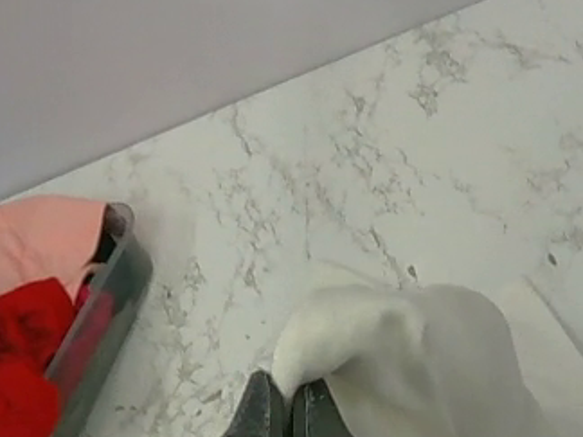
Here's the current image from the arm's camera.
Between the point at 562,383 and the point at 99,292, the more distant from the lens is the point at 99,292.
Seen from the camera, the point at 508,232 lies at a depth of sixty-four centimetres.
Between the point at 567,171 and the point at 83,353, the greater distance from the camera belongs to the point at 83,353.
